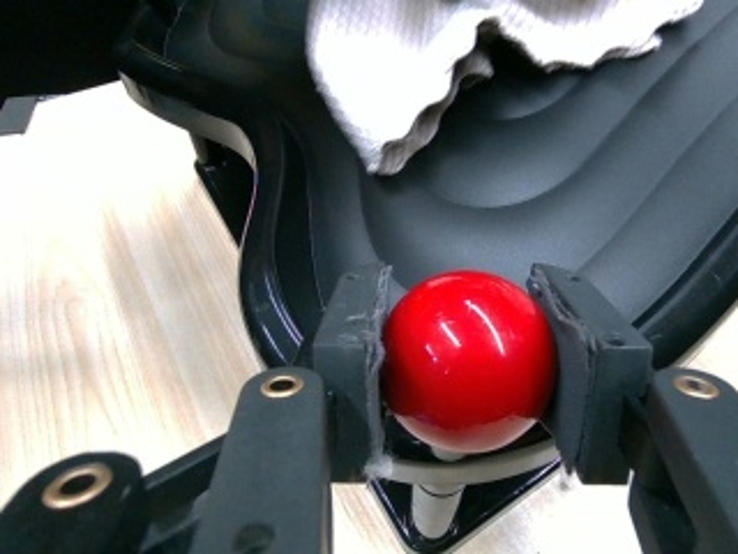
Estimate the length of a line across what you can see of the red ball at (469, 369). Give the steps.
True size: about 3.1 cm
Edge pixels: (469, 271), (469, 451)
Size in pixels = 451 - 271 = 180 px
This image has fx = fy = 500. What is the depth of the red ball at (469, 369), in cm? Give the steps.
Distance from the camera = focal length * true size / size in pixels = 500 * 3.1 / 180 = 8.6 cm
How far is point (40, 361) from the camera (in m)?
0.24
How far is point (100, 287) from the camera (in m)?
0.27
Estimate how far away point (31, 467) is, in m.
0.21
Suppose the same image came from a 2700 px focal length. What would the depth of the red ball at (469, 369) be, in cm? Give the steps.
Distance from the camera = focal length * true size / size in pixels = 2700 * 3.1 / 180 = 46.5 cm
